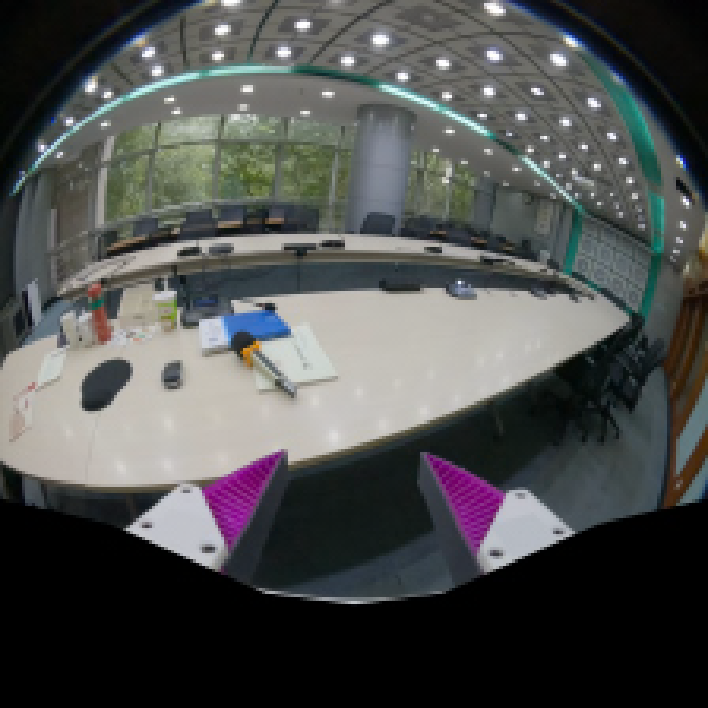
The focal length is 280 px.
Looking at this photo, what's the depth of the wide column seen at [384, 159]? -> 3.53 metres
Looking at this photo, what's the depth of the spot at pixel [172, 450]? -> 0.45 metres
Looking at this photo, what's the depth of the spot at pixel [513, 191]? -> 7.09 metres
